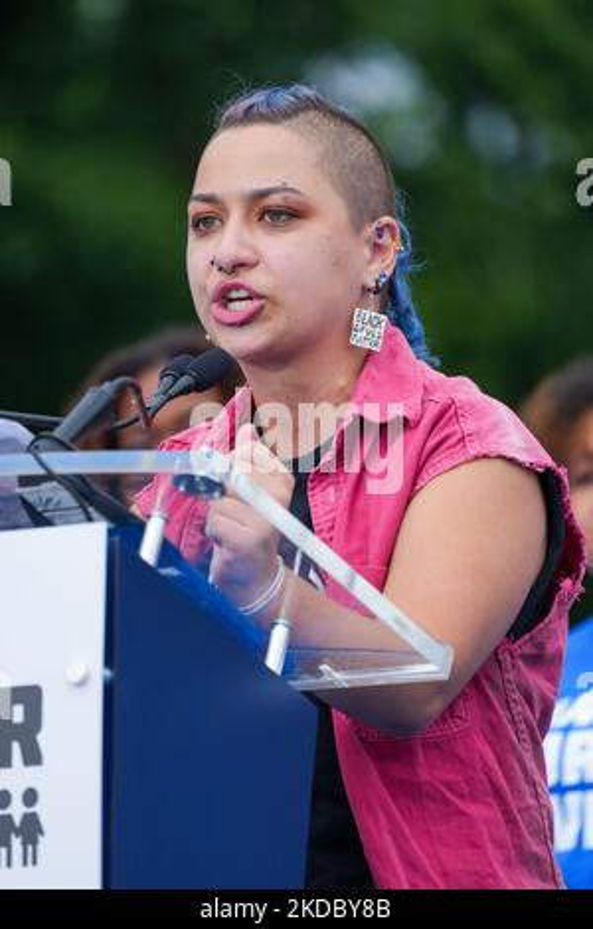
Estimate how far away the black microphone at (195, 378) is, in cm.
616.0
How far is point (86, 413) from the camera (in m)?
5.49
